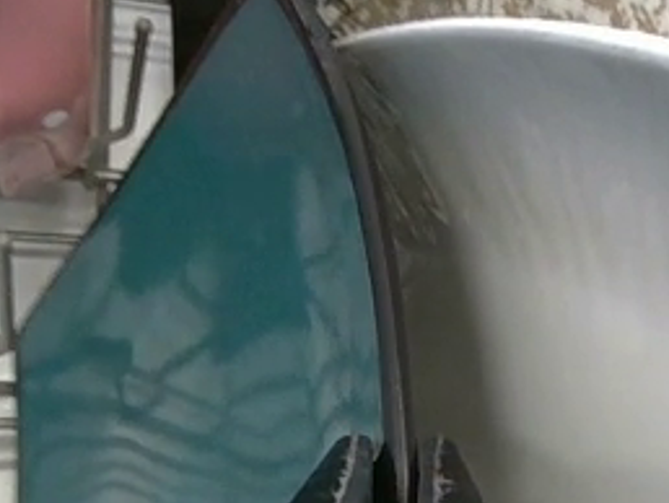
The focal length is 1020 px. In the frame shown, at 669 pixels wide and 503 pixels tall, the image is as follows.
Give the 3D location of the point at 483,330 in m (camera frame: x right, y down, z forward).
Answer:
(0.025, 0.014, 0.171)

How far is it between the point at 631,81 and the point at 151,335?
0.15m

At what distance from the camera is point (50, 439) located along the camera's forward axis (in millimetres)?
302

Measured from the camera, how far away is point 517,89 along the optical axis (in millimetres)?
143

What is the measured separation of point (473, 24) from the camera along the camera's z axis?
0.15 metres

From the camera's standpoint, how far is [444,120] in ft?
0.55

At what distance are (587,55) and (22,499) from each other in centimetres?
25.9

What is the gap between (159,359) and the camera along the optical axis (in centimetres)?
23.1

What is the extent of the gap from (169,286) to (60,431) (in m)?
0.09

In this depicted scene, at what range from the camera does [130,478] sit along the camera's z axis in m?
0.24

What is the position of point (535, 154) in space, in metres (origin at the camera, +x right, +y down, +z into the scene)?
(0.029, -0.014, 0.145)

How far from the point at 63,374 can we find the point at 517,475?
0.553 feet

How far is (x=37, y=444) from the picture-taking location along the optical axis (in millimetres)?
314

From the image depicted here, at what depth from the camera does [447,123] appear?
0.549 feet

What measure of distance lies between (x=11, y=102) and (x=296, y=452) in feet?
0.43

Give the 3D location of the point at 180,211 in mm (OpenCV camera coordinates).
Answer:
(-32, -8, 224)

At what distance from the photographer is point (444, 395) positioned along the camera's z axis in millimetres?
182

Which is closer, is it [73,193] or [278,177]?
[278,177]

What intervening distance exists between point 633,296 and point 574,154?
2.1 centimetres
